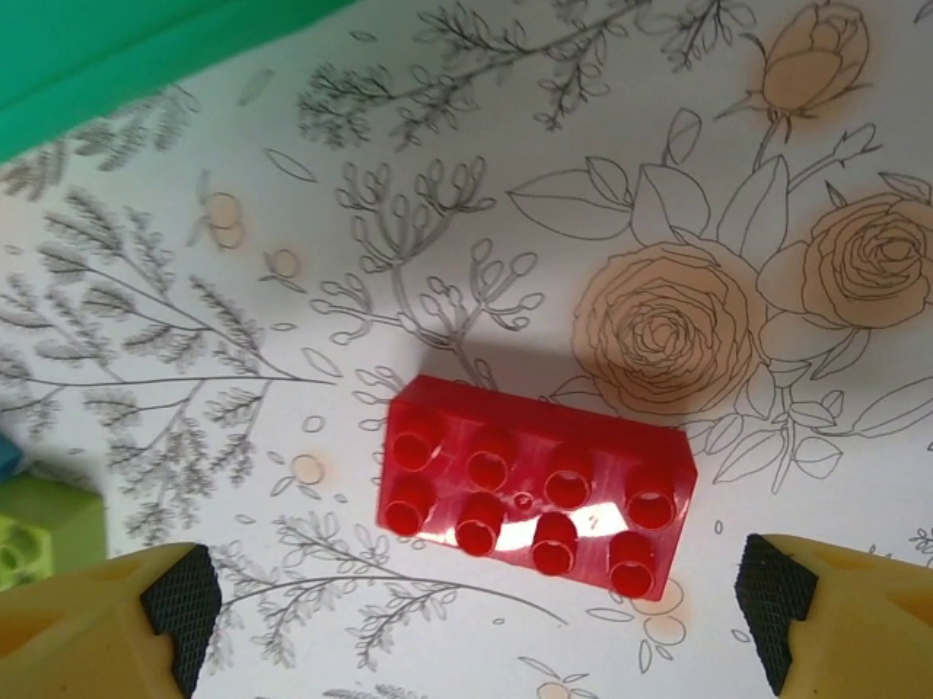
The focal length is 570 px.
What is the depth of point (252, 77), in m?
0.128
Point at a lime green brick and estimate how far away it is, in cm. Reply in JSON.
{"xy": [53, 527], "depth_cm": 15.8}
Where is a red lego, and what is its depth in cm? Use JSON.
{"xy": [551, 488], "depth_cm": 11.4}
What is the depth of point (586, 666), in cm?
14.7
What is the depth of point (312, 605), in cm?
16.4
